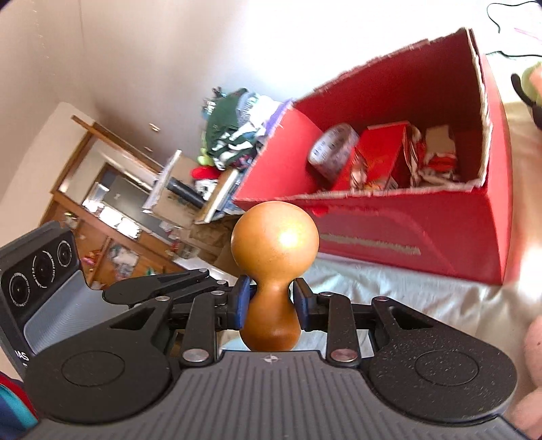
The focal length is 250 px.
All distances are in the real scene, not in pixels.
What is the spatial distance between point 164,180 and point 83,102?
1499 mm

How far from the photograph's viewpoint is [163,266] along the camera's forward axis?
99.58 inches

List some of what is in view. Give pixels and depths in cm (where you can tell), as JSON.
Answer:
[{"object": "gourd", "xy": [274, 250], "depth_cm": 11.8}, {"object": "tape", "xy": [334, 149]}, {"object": "box", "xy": [423, 237]}]

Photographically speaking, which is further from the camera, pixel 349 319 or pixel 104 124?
pixel 104 124

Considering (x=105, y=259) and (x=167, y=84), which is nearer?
(x=167, y=84)

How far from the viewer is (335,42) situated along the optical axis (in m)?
0.57

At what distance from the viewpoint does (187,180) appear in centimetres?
128.6

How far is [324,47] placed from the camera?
24.05 inches

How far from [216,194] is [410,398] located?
0.92 m

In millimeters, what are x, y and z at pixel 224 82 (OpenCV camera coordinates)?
(-198, -579, 933)

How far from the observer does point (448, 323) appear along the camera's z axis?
16.5 cm

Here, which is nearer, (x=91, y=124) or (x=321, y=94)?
(x=321, y=94)

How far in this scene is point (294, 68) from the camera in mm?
737

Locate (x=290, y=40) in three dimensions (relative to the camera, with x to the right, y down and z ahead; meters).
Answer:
(0.058, -0.553, 0.631)

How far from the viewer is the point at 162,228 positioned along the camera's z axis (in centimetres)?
363.8

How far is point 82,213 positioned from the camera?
2.01m

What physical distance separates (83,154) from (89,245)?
100.2cm

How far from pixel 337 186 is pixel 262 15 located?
63.1 centimetres
